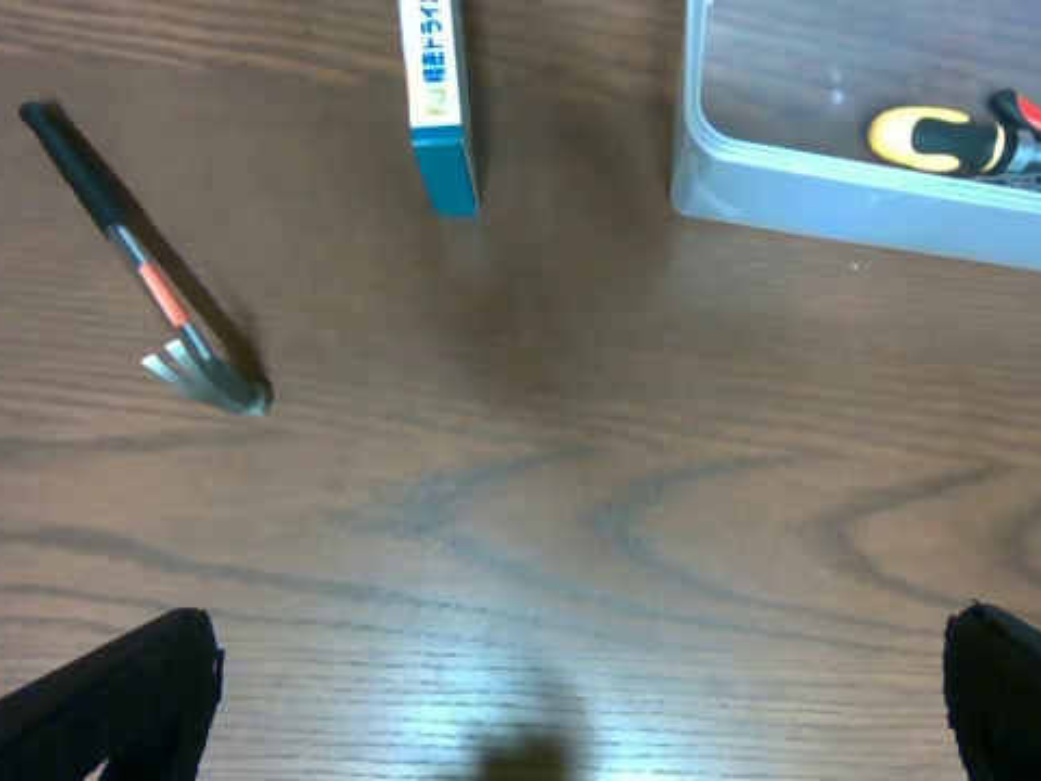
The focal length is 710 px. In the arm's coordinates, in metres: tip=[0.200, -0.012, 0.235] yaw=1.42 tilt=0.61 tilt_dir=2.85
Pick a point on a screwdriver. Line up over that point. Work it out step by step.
Screwdriver: at (929, 139)
Spot straight below the gripper: (544, 536)
Error right in the picture ≈ 0.184 m
Error up in the picture ≈ 0.195 m
Picture right, in the arm's axes = (cos(yaw), sin(yaw)) = (cos(1.42), sin(1.42)) = (0.150, 0.989)
Picture up, in the arm's axes = (-sin(yaw), cos(yaw)) = (-0.989, 0.150)
Move = error right · picture right + error up · picture up = 0.184 · (0.150, 0.989) + 0.195 · (-0.989, 0.150) = (-0.165, 0.211) m
New position = tip + move = (0.200, -0.012) + (-0.165, 0.211) = (0.035, 0.199) m
Length of the move = √((-0.165)² + 0.211²) = 0.268 m
Lined up already (within 0.02 m)? 0.268 ≥ 0.02, so no
